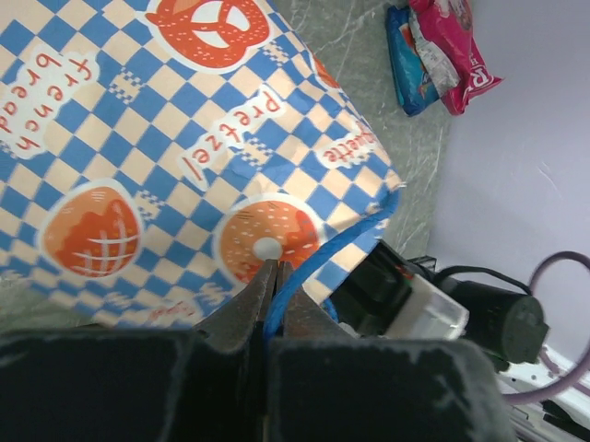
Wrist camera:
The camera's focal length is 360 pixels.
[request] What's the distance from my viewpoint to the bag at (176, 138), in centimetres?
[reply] 14.2 centimetres, roughly.
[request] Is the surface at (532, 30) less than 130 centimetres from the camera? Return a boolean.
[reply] true
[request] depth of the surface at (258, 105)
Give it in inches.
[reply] About 5.9 inches from the camera.
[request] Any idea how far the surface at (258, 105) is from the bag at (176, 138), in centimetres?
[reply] Close to 3.6 centimetres.
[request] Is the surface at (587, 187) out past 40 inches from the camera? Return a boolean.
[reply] false
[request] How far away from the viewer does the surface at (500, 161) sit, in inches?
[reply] About 31.7 inches.
